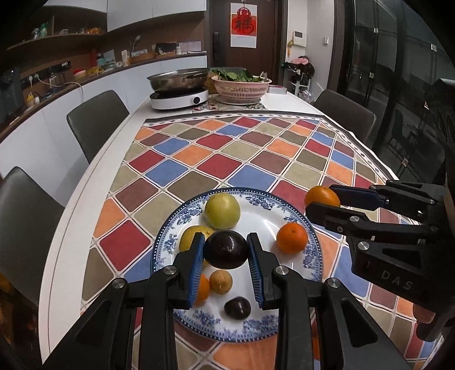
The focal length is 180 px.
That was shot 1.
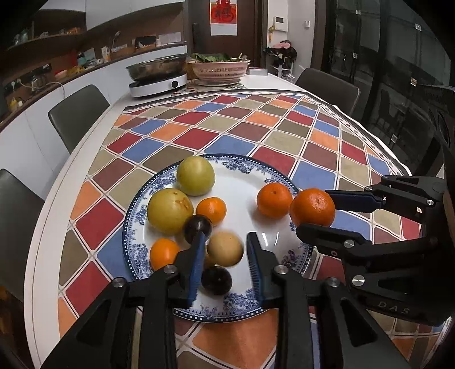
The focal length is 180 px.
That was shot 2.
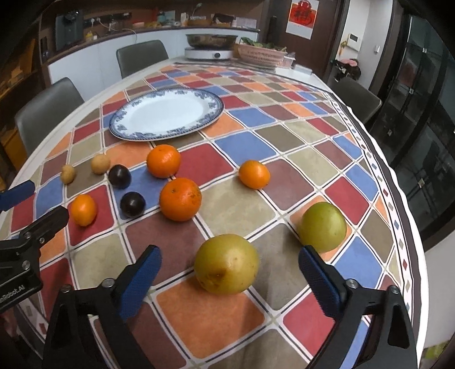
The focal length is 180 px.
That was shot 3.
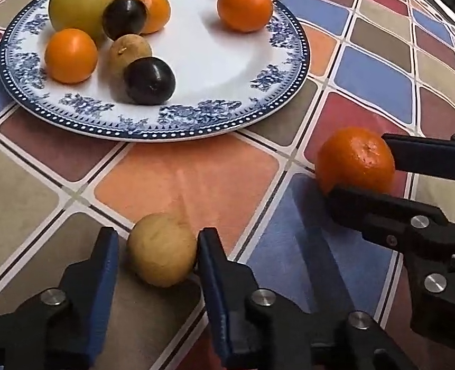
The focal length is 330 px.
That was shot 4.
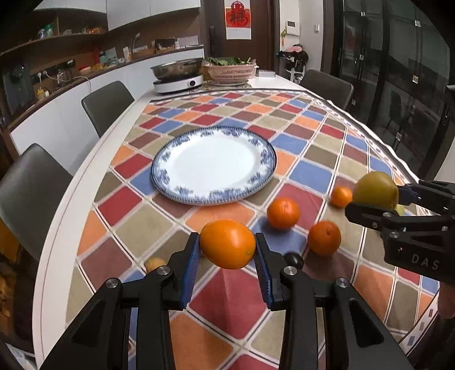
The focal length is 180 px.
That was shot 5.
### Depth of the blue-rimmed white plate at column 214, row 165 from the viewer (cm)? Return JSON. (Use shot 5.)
{"value_cm": 29.7}

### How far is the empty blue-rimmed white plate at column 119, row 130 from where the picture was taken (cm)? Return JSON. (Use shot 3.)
{"value_cm": 22.9}

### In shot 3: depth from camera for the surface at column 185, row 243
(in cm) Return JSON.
{"value_cm": 15.1}

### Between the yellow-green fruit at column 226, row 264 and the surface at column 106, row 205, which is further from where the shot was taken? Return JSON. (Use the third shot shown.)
{"value": "surface at column 106, row 205"}

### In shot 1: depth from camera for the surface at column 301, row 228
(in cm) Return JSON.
{"value_cm": 19.7}

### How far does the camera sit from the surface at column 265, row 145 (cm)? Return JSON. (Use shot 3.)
{"value_cm": 25.2}

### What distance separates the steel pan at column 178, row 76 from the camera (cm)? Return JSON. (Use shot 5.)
{"value_cm": 67.1}

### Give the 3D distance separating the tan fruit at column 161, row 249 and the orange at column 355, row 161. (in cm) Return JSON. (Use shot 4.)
{"value_cm": 8.7}

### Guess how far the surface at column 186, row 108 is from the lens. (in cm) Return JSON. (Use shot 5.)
{"value_cm": 53.0}

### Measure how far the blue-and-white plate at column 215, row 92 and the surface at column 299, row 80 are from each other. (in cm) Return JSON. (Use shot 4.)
{"value_cm": 5.2}

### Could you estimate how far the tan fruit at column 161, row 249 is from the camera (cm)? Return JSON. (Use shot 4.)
{"value_cm": 10.7}

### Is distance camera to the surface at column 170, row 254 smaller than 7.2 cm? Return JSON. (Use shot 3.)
{"value": false}

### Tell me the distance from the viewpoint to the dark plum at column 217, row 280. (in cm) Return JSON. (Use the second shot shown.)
{"value_cm": 13.1}

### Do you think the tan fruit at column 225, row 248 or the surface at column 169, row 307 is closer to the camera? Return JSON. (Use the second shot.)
{"value": "surface at column 169, row 307"}

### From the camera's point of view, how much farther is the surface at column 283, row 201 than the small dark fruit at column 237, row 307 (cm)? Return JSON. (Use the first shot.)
{"value_cm": 11.1}

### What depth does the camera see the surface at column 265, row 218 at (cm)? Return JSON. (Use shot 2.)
{"value_cm": 19.5}

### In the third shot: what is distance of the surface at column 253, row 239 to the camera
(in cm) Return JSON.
{"value_cm": 16.1}

